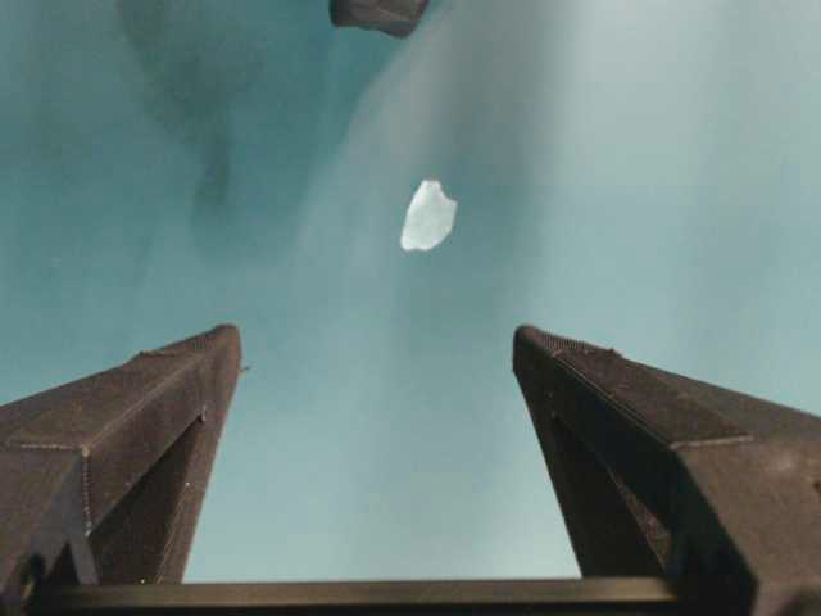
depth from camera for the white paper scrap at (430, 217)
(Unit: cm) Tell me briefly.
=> Depth: 20.4 cm.
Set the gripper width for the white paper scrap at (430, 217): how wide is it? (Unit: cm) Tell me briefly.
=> My estimate is 1.2 cm.
